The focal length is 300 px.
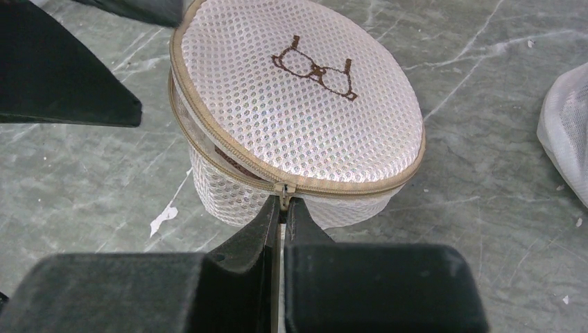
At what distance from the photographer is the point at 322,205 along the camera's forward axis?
0.476 feet

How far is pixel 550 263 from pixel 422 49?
0.23 m

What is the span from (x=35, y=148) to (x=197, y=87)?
288 millimetres

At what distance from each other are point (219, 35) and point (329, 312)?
168mm

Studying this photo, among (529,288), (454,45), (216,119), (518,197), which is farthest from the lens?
(454,45)

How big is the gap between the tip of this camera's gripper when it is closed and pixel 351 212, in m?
0.03

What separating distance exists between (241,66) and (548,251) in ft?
0.94

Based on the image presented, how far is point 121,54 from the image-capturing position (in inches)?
13.65

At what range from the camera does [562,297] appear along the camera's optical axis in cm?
24.0

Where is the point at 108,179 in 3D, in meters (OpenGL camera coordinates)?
(-0.191, -0.014, -0.298)

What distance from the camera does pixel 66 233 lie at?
0.28 meters

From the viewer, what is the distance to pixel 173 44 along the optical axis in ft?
0.49

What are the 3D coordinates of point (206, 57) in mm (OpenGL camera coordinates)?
(-48, 55, -154)

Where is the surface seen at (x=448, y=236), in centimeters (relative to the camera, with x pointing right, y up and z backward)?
(13.0, -6.2, -26.0)

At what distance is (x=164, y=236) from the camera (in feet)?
0.91

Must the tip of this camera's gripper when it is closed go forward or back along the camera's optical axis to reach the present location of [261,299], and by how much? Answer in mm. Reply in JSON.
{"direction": "back", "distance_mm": 92}

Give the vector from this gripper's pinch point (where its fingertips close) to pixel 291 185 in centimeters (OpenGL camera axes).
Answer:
(0.2, 1.0, 1.7)

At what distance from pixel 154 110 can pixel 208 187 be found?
0.633 ft

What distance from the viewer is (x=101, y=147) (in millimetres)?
310

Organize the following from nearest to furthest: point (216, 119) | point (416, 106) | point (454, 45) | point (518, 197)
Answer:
point (216, 119), point (416, 106), point (518, 197), point (454, 45)

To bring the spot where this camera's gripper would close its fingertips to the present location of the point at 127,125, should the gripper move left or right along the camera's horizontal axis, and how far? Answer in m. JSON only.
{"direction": "left", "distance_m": 0.067}

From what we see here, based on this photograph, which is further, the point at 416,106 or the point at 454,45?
the point at 454,45

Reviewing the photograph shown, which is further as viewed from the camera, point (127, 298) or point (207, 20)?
point (207, 20)

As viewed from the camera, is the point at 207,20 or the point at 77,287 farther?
the point at 207,20

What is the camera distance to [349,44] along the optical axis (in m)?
0.20

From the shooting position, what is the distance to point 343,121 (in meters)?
0.16

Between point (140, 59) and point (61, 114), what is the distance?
0.883 feet
